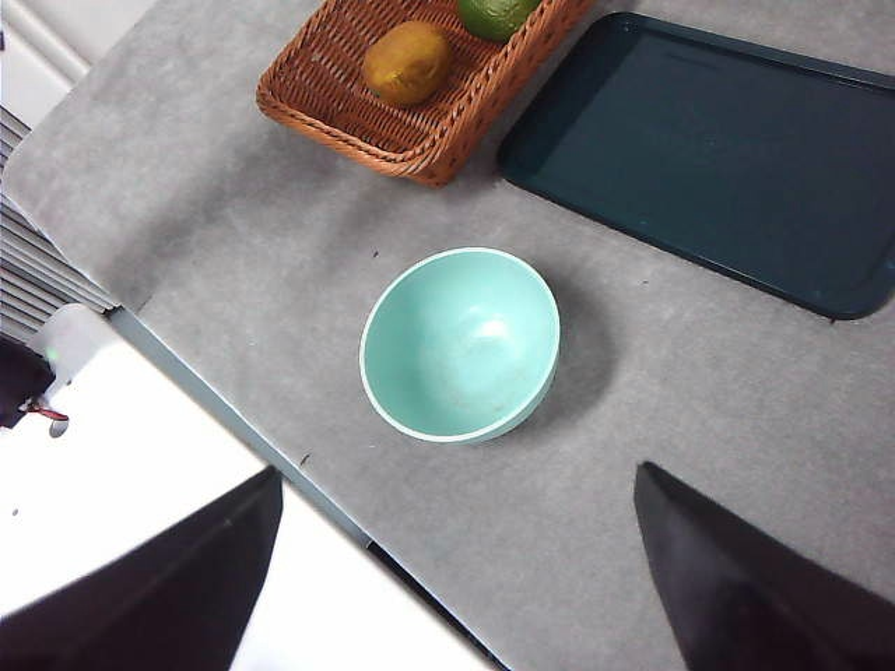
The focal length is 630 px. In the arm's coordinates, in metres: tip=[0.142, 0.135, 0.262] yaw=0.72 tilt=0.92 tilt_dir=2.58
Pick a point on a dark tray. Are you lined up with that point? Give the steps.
Dark tray: pixel (737, 154)
Spot straight below the gripper: (625, 606)
Gap right in the image ≈ 0.103 m
Gap up in the image ≈ 0.263 m
Image right, in the arm's axes = (cos(yaw), sin(yaw)) = (cos(0.72), sin(0.72)) = (0.752, 0.659)
Image up, in the arm's axes = (-sin(yaw), cos(yaw)) = (-0.659, 0.752)
Move = gap right × image right + gap up × image up = 0.103 × (0.752, 0.659) + 0.263 × (-0.659, 0.752) = (-0.096, 0.266) m
Goal = tip + move = (0.142, 0.135) + (-0.096, 0.266) = (0.046, 0.401) m
Distance to move = √((-0.096)² + 0.266²) = 0.283 m
Lined up (within 0.02 m)? 0.283 ≥ 0.02, so no
